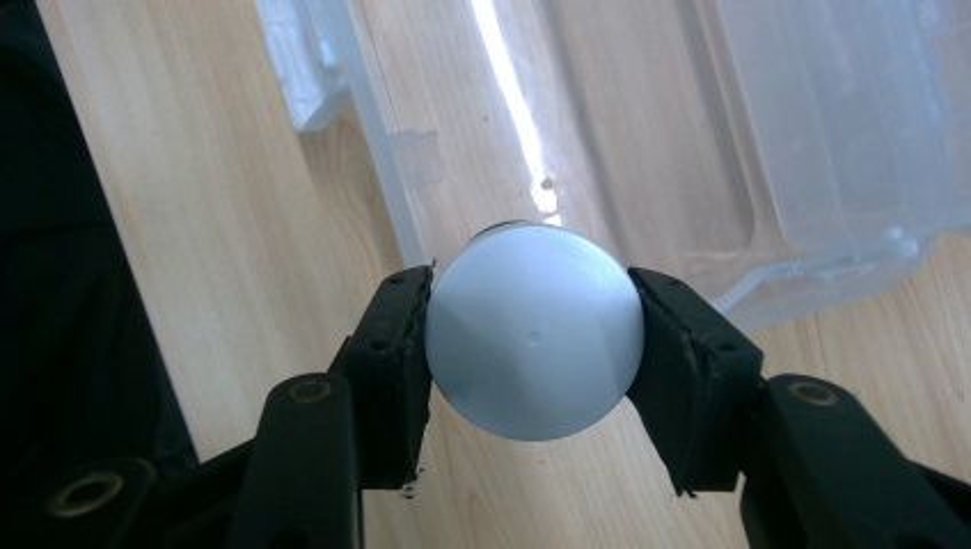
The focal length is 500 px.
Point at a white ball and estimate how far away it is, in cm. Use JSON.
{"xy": [534, 325], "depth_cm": 8.8}
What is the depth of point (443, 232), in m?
0.268
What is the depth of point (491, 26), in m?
0.267
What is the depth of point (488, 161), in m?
0.269
